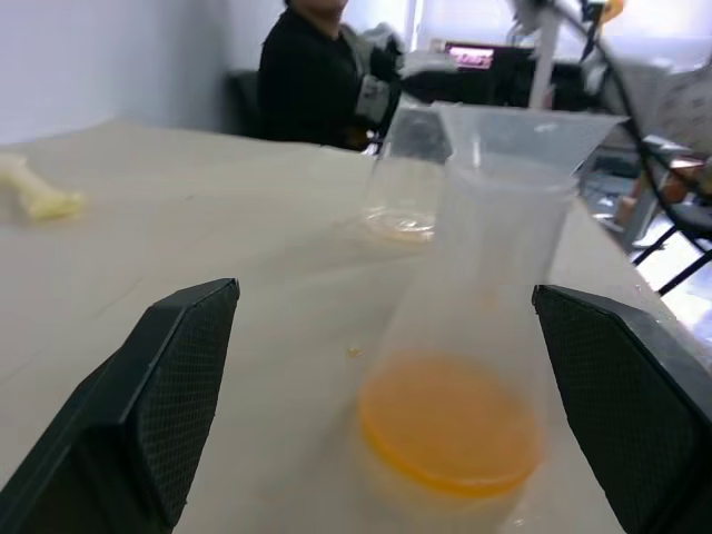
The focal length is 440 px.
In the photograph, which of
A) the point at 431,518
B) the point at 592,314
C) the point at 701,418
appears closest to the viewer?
the point at 701,418

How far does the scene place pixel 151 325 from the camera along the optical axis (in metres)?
0.07

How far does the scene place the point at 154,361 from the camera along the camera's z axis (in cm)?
6.2

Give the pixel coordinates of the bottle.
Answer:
(467, 368)

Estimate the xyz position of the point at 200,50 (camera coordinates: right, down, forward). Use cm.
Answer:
(-31.7, -45.1, 89.7)

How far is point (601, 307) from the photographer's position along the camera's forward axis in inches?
3.12

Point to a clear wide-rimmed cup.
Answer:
(401, 195)

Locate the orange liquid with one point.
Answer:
(452, 428)

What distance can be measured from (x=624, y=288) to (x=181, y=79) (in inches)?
33.88

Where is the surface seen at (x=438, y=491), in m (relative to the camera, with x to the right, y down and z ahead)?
(0.033, 0.087, 0.170)

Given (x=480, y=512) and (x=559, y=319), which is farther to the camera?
(x=480, y=512)

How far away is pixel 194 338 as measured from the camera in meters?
0.07

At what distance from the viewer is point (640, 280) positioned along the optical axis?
1.193ft

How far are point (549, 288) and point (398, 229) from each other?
32.5 centimetres

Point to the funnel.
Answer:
(523, 139)

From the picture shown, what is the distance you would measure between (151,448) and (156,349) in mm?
14

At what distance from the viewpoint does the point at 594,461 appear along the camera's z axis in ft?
0.24

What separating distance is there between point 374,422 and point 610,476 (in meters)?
0.13

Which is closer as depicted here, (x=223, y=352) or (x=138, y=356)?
(x=138, y=356)

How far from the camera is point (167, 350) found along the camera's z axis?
0.212ft

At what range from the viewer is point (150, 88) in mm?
815
